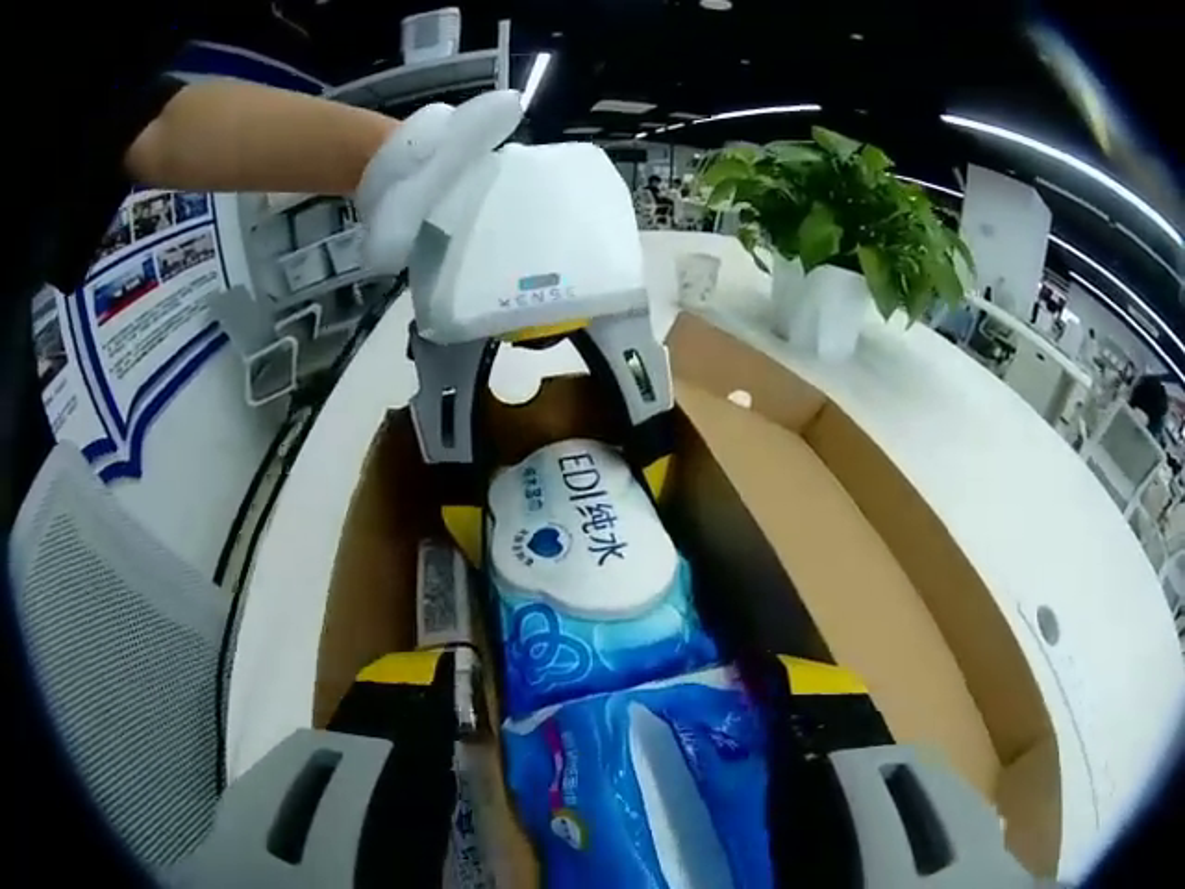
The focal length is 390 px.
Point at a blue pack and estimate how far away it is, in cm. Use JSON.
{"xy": [589, 578], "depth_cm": 14.3}
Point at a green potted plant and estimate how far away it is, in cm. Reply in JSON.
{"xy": [854, 236], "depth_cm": 30.8}
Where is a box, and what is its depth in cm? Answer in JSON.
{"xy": [774, 458], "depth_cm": 19.8}
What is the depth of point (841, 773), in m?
0.043
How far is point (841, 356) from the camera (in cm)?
46.0
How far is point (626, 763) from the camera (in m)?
0.095
